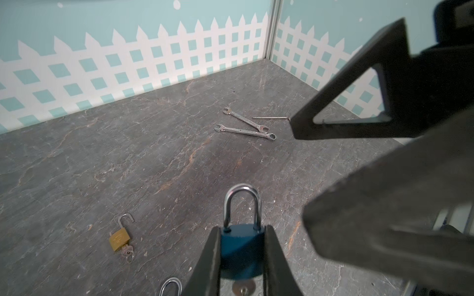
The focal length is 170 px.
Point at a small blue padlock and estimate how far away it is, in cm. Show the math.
Location: (241, 236)
Endpoints: (221, 231), (264, 232)
Apparent size = sqrt((264 - 221)^2 + (232 - 231)^2) = 43 px
Real size ≈ 2.3 cm
Distance = focal length * real size / apparent size = 170 * 2.3 / 43 = 9.1 cm
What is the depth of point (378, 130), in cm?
11.0
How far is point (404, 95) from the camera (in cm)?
10.0
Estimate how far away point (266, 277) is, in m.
0.073
